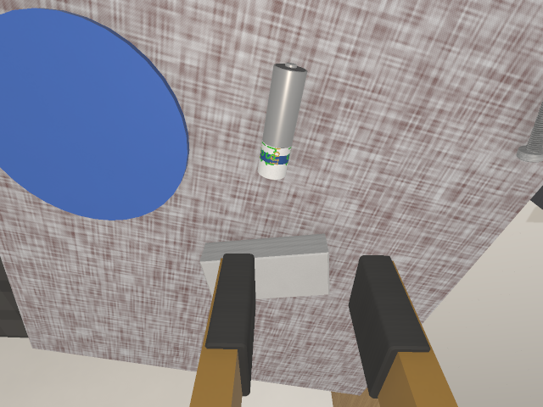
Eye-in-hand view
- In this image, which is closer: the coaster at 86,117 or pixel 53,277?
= coaster at 86,117
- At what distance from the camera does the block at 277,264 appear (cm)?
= 17.2
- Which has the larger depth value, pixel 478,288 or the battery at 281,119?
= pixel 478,288
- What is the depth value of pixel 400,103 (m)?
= 0.138
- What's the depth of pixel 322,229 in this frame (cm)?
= 18.0
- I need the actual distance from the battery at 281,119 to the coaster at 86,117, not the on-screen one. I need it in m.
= 0.091
